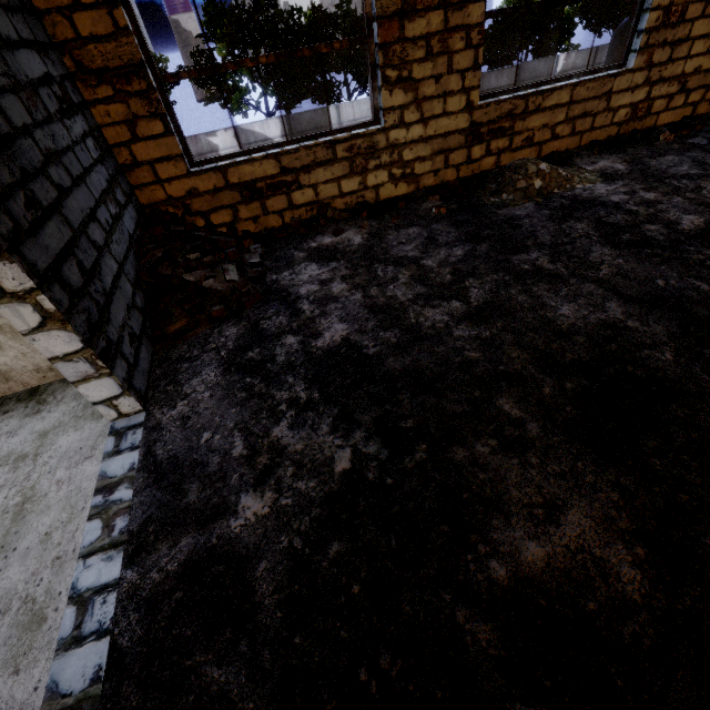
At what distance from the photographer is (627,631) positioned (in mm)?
1698

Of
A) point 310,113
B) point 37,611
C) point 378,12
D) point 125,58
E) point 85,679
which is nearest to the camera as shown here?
point 85,679

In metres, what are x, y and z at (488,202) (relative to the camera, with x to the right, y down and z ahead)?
(2.03, -2.32, 5.40)

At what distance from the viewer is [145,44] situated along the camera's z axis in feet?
13.6

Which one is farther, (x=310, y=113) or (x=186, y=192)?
(x=310, y=113)

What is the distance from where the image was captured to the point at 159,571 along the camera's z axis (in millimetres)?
2186

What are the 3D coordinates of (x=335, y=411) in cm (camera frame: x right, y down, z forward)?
(-16, 46, 291)

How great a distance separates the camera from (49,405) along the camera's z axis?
11.3 feet

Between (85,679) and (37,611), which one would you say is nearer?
(85,679)

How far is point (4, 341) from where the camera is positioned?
10.9ft

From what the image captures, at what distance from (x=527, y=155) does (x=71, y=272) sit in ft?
23.2

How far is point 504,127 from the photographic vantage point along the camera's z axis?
5938 mm

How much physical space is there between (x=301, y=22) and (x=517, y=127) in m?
22.2

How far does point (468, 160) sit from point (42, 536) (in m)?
7.18

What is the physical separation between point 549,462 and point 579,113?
678cm

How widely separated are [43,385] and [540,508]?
15.3 feet

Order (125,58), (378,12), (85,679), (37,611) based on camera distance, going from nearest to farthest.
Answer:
(85,679)
(37,611)
(125,58)
(378,12)

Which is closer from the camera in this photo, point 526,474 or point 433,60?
point 526,474

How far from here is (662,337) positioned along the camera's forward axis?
9.84 ft

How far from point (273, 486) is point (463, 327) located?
221cm

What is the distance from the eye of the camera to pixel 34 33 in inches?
136

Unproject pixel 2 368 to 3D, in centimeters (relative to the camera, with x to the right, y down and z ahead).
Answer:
(-345, 14, 348)

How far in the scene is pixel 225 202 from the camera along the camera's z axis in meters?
5.34
